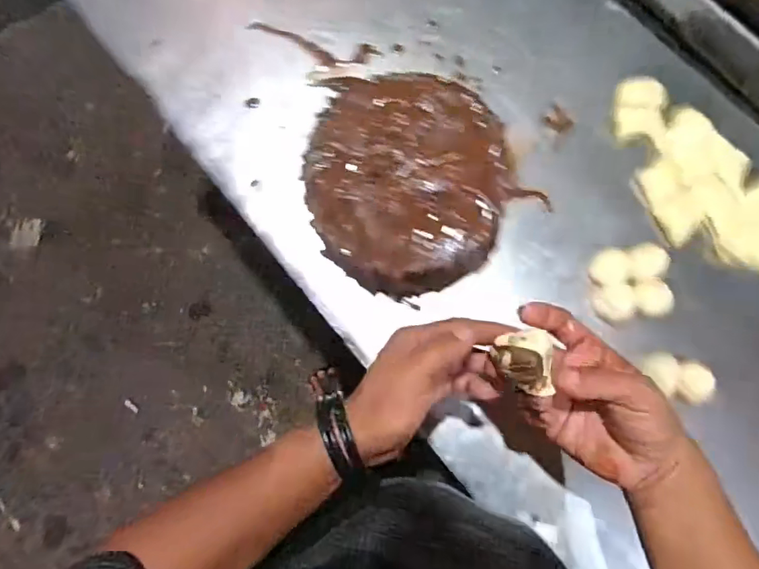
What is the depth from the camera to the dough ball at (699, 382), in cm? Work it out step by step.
Opposite edges: (696, 360), (696, 404)
Real size across the view: about 4.0 cm
Apparent size = 404 - 360 = 44 px
Focal length: about 510 px
Depth = focal length * real size / apparent size = 510 * 4.0 / 44 = 46.4 cm
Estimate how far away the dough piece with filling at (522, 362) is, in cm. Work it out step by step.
Opposite edges: (529, 327), (529, 395)
Real size across the view: about 4.4 cm
Apparent size = 395 - 327 = 68 px
Depth = focal length * real size / apparent size = 510 * 4.4 / 68 = 33.0 cm
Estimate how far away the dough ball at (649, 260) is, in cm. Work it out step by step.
Opposite edges: (629, 260), (671, 260)
Real size across the view: about 3.9 cm
Apparent size = 671 - 629 = 42 px
Depth = focal length * real size / apparent size = 510 * 3.9 / 42 = 47.4 cm
